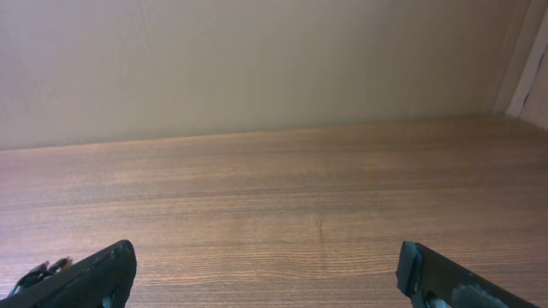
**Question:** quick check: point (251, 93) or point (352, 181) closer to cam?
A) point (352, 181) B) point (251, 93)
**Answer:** A

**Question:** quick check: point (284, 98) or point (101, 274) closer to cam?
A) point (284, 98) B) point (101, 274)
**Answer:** B

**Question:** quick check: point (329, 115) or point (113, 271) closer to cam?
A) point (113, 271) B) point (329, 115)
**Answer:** A

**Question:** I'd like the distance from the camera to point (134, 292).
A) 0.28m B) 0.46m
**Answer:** A

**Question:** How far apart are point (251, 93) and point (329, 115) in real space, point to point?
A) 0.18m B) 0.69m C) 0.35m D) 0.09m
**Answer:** A

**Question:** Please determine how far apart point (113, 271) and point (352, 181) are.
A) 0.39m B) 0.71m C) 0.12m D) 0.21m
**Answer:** A

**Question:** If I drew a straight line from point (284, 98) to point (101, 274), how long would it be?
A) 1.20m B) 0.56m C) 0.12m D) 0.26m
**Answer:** B

